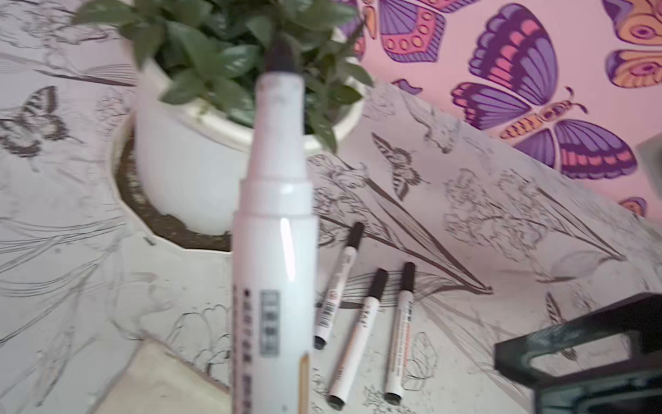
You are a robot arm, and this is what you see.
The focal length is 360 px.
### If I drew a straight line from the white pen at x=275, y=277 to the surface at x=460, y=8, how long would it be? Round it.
Looks like 56 centimeters.

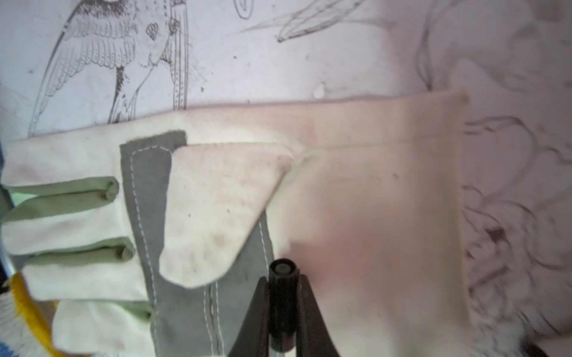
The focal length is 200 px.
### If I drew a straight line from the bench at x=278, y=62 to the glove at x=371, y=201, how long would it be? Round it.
Looks like 7 centimeters.

